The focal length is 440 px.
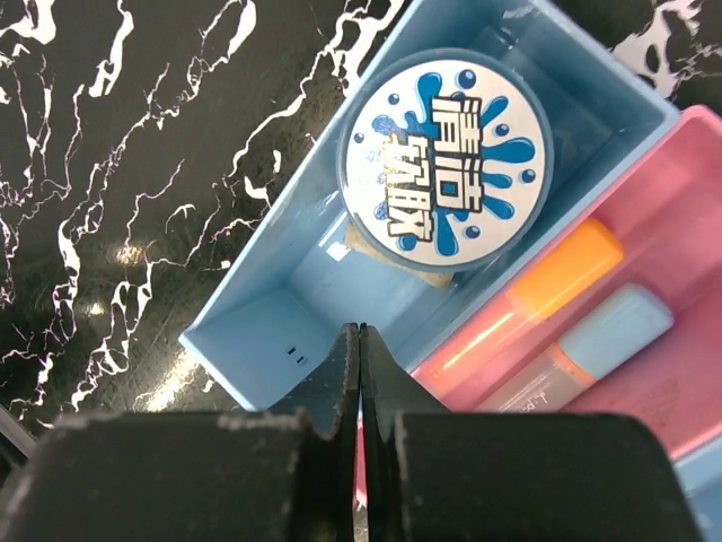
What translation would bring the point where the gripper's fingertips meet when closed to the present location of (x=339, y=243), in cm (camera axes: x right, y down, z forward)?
(-1.1, -3.6, 7.2)

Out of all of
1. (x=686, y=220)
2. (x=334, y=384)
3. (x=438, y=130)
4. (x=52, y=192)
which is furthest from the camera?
(x=52, y=192)

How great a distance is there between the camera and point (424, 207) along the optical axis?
0.133m

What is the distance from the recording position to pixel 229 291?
17.9cm

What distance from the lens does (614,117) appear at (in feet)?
0.498

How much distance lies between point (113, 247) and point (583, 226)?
265mm

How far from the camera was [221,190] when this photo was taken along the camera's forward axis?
240 mm

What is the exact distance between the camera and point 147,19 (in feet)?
0.741

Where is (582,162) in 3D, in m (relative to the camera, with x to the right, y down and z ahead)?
(0.087, -0.045, 0.176)

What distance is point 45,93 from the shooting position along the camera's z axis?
0.259 metres

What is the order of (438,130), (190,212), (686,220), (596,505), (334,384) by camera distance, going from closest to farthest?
1. (596,505)
2. (334,384)
3. (438,130)
4. (686,220)
5. (190,212)

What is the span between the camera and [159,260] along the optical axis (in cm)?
26.7

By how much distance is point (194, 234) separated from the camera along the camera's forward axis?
25.4 centimetres

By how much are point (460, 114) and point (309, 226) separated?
9.6cm

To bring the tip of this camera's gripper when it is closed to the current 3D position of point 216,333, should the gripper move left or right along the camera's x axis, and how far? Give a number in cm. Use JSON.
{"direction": "left", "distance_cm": 6.1}

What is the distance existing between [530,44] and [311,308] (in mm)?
155

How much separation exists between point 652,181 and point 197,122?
0.216m

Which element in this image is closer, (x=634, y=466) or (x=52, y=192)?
(x=634, y=466)

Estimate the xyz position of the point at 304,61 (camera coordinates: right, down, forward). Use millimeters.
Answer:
(-29, -101, 207)

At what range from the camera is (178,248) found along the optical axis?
260 mm

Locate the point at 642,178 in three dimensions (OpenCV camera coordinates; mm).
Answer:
(110, -38, 173)

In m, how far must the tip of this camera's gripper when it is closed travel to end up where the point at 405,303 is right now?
0.072

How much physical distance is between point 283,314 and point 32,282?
0.703ft

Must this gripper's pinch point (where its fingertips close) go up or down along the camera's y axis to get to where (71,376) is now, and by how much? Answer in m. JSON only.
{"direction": "down", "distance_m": 0.055}

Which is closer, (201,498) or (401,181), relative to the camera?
(201,498)

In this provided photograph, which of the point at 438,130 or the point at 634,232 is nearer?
the point at 438,130

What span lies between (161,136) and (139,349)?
14.2cm
